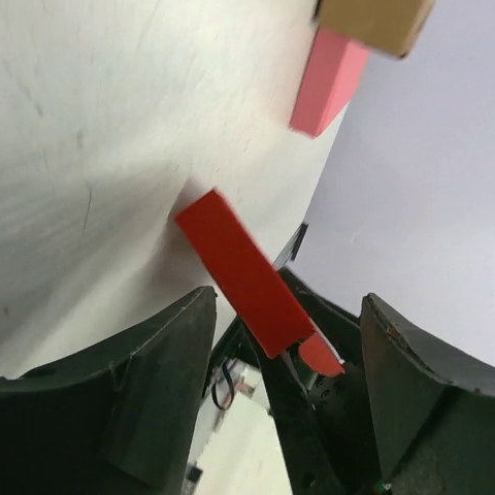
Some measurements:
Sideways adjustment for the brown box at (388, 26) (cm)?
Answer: 5.8 centimetres right
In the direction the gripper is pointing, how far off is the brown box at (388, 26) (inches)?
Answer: 7.5 inches
